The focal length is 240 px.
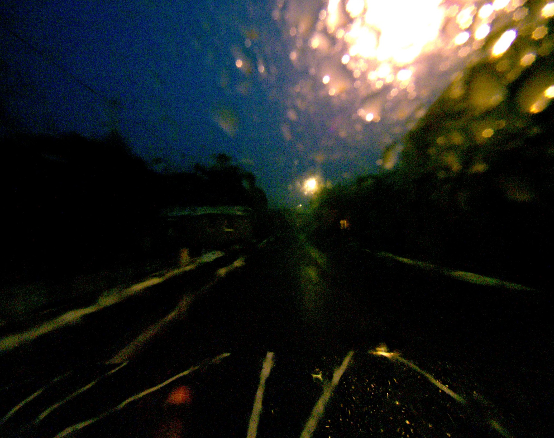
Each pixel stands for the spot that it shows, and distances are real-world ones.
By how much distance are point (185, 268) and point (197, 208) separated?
12778 mm

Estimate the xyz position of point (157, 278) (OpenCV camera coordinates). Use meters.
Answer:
(-3.53, 1.75, 6.87)

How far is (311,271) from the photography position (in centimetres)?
876

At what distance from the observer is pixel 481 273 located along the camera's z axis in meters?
7.48

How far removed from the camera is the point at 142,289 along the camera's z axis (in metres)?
6.02

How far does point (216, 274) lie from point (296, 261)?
4350 millimetres

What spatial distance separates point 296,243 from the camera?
2340 cm

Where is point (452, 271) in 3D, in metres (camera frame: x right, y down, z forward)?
(5.69, 1.73, 7.91)

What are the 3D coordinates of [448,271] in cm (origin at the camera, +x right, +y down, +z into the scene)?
(562, 175, 802)

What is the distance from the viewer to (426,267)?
8.99 metres

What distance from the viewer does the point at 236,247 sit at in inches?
768

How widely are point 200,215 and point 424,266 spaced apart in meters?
16.4

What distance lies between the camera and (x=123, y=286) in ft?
18.8

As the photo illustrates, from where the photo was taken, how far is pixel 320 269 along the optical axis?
909cm

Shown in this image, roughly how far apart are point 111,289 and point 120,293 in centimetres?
38

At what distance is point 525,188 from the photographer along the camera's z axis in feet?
27.4

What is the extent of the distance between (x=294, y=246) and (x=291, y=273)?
11.5 meters

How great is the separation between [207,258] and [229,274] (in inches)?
245
